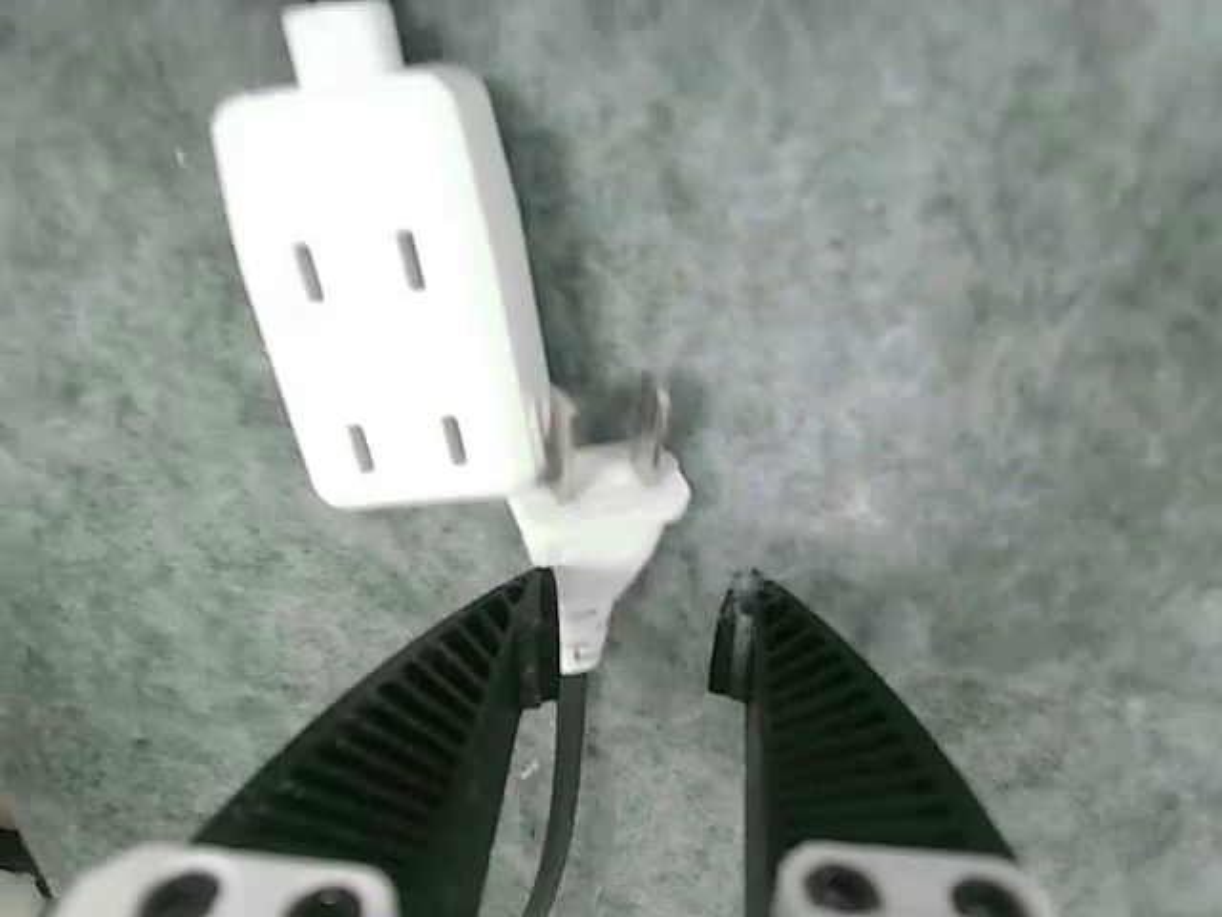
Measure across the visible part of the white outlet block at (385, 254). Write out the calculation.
Real size ≈ 3.2 cm
Edge pixels: (244, 283), (520, 228)
Size in the image = sqrt((520 - 244)^2 + (283 - 228)^2) = 281 px
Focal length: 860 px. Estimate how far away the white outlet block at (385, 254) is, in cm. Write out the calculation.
Distance from the camera = focal length * real size / size in the image = 860 * 3.2 / 281 = 9.8 cm
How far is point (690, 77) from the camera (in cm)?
10.2
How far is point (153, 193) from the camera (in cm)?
11.6
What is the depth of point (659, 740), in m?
0.155
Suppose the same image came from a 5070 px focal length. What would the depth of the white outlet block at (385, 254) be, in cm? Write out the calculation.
Distance from the camera = focal length * real size / size in the image = 5070 * 3.2 / 281 = 57.7 cm
